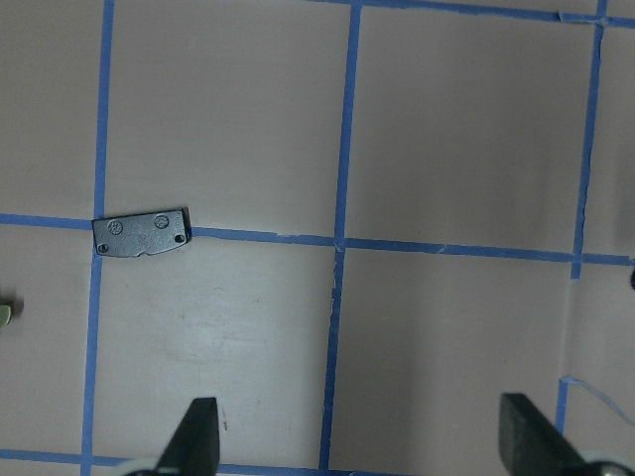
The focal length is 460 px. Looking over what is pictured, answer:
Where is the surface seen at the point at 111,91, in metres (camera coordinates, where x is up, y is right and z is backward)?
(0.146, -0.205, -0.451)

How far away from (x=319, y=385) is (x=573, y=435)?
27.1cm

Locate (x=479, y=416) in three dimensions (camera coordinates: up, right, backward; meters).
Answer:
(-0.182, 0.165, -0.475)

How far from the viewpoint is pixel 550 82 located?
1.512 feet

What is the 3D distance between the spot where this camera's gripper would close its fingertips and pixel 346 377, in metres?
0.321

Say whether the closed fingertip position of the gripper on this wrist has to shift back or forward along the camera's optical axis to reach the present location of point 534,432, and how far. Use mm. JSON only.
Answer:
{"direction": "back", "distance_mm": 40}

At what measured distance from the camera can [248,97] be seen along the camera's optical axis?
17.90 inches

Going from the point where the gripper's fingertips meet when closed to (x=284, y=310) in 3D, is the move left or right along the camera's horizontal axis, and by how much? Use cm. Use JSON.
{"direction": "left", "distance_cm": 4.9}

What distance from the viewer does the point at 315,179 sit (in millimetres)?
460

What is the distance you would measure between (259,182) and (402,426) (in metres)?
0.289

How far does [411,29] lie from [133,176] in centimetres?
31.1

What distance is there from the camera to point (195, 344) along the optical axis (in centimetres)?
46.5

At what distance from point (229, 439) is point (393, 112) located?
0.371 m

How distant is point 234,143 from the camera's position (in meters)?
0.457

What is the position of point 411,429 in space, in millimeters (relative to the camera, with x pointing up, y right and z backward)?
(-196, 94, -474)

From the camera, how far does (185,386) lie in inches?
18.36

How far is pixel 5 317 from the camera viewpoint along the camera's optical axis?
1.447ft

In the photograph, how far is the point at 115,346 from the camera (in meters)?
0.463

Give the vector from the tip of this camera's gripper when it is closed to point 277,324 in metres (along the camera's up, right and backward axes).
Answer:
(-0.029, -0.056, -0.305)

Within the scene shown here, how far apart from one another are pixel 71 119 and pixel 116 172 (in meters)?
0.067

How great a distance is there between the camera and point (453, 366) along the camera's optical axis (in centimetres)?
47.2

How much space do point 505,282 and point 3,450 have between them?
0.539 meters
